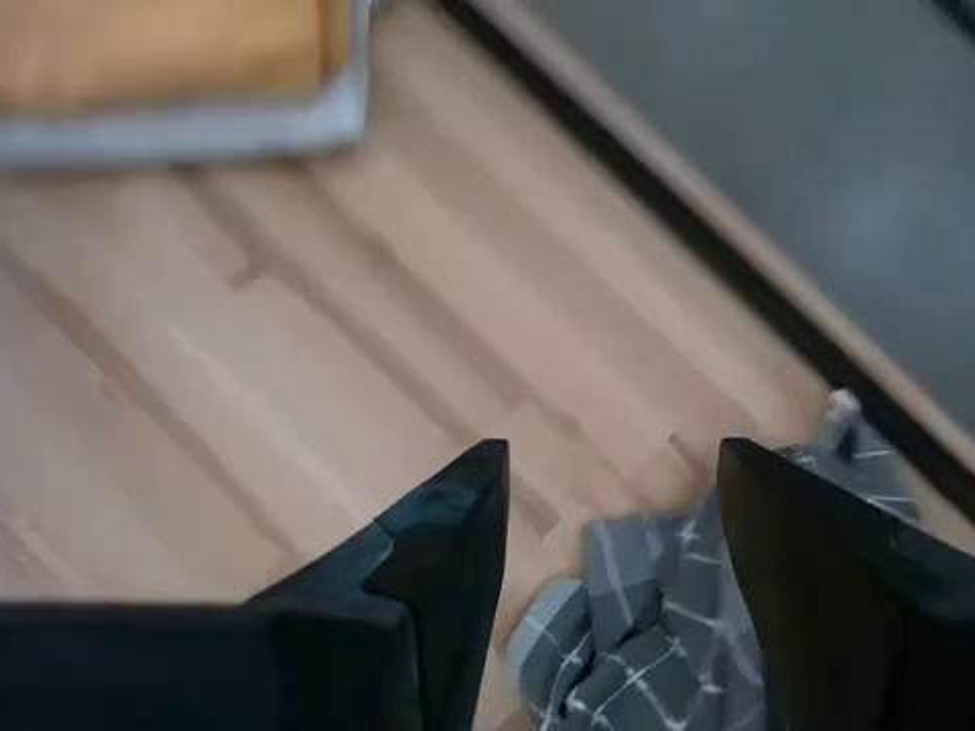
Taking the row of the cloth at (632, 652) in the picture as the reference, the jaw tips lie above it.
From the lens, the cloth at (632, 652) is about 37.2 cm away.
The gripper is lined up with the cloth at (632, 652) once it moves 3.1 cm to the right and 22.6 cm down.
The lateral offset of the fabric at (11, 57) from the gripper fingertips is 31.3 cm to the left.
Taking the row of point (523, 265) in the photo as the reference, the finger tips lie below it.
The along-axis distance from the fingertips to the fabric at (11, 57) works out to 30.2 cm.
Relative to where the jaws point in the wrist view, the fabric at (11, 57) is 8.9 cm up.
